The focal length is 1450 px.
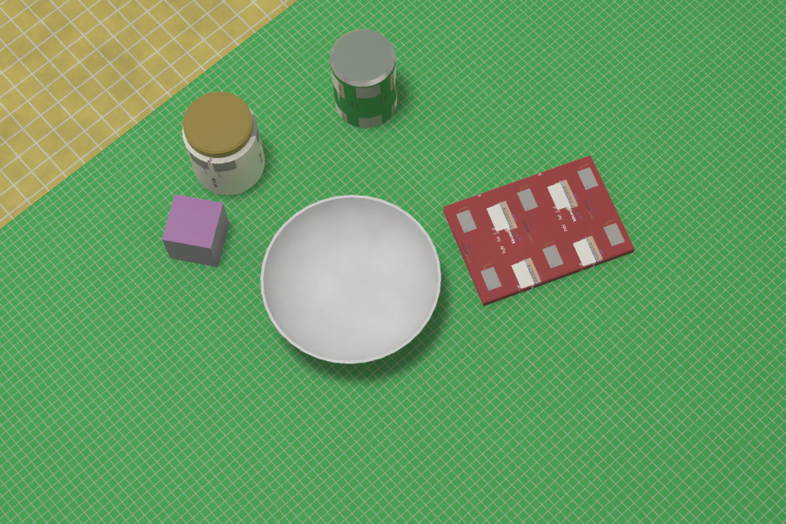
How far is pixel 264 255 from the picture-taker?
5.240 ft

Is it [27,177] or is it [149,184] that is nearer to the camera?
[149,184]

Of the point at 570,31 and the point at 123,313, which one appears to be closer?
the point at 123,313

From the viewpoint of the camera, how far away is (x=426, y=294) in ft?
5.269

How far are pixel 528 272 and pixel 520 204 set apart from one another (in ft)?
0.276

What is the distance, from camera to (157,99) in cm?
251.1

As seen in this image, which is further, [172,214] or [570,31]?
[570,31]

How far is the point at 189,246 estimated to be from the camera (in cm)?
161.0

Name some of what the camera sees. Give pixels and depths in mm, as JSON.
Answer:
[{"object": "bowl", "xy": [350, 279], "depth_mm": 1642}, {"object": "jar", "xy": [223, 143], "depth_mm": 1591}]

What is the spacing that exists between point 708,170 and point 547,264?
0.227 metres

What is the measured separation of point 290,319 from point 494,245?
0.809 ft

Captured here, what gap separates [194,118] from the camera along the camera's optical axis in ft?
5.259

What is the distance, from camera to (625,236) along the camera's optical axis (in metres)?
1.648

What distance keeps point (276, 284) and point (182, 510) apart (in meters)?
0.266

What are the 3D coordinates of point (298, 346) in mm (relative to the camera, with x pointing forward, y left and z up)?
(1557, 102, -91)

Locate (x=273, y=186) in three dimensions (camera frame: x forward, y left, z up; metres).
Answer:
(1.692, 0.140, 0.088)

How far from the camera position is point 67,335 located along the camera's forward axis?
1629 mm

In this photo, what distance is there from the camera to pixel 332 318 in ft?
5.334
